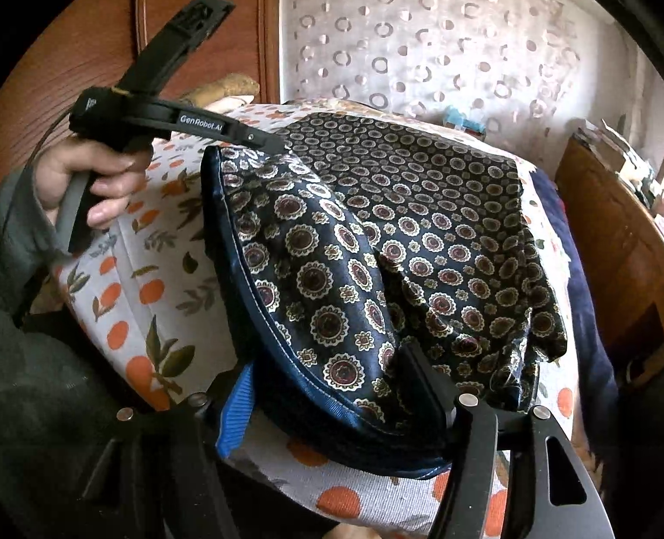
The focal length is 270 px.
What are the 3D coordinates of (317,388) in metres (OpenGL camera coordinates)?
(-0.005, -0.040, -0.086)

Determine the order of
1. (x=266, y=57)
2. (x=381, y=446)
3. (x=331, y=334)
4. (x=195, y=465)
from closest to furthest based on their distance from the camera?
(x=195, y=465), (x=381, y=446), (x=331, y=334), (x=266, y=57)

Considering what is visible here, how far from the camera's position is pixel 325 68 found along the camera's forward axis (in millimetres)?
1762

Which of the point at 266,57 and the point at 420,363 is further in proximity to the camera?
the point at 266,57

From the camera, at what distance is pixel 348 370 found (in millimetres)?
93

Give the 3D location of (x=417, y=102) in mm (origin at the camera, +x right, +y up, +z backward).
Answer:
(642, 1286, -1714)

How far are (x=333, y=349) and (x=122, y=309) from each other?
13.8cm

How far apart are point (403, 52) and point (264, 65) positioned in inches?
42.68

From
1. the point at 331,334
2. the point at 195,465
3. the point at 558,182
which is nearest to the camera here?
the point at 195,465

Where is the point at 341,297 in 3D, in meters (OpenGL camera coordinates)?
(0.004, -0.011, -0.104)

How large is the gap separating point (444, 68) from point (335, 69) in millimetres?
852

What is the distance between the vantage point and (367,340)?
0.10m

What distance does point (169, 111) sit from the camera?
127 millimetres

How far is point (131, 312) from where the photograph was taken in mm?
133

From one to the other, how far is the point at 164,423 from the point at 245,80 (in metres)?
0.68

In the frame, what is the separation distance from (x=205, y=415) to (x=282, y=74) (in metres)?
2.60

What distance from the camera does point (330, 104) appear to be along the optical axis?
136.8 cm

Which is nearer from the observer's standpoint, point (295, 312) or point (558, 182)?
point (295, 312)

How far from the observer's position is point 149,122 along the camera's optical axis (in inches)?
4.67

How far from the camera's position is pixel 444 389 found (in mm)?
77

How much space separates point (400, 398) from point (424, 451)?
0.02 meters

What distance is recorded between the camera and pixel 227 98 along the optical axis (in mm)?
481
